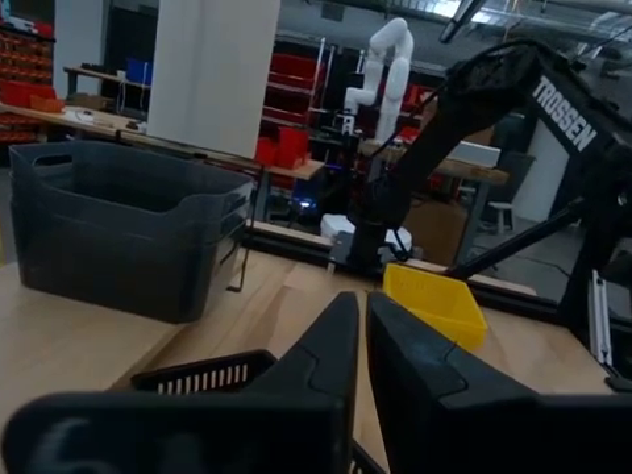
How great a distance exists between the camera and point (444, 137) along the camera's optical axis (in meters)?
0.55

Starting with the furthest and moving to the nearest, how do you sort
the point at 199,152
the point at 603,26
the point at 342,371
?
the point at 603,26
the point at 199,152
the point at 342,371

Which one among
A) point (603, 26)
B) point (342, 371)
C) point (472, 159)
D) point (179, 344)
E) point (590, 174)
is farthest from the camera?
point (603, 26)

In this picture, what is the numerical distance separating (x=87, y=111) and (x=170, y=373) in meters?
2.95

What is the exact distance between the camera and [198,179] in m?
0.50

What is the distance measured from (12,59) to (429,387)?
15.314ft

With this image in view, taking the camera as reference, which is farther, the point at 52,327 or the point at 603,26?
the point at 603,26

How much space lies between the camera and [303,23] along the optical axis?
413.0 centimetres

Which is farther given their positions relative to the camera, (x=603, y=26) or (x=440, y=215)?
(x=603, y=26)

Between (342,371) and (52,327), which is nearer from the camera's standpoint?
(342,371)

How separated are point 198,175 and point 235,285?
19.2cm

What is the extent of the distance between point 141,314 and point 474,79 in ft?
1.39

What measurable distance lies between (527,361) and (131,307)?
491 millimetres

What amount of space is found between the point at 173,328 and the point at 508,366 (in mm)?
413

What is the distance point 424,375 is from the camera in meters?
0.07

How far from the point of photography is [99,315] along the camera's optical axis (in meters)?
0.39

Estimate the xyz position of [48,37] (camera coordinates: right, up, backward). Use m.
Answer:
(-2.374, 1.768, -3.826)

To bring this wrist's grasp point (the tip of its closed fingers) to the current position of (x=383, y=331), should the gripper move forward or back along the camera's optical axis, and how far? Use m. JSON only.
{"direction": "back", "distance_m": 0.025}

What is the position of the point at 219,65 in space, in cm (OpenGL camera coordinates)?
(-12.9, 22.9, -57.3)

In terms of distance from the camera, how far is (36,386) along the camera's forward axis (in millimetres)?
291

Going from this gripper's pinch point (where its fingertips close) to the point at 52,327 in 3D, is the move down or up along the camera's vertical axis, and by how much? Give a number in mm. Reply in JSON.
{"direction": "down", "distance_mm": 56}

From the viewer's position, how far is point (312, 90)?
3.49 meters

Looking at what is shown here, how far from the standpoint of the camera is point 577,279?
68.7 centimetres

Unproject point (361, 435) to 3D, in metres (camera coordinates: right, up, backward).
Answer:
(0.041, -0.179, -0.381)

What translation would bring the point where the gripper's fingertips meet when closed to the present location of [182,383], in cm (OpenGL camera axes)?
(-11.8, -9.5, -22.5)

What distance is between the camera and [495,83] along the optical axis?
0.44 m

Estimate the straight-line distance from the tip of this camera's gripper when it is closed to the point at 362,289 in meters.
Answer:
0.61
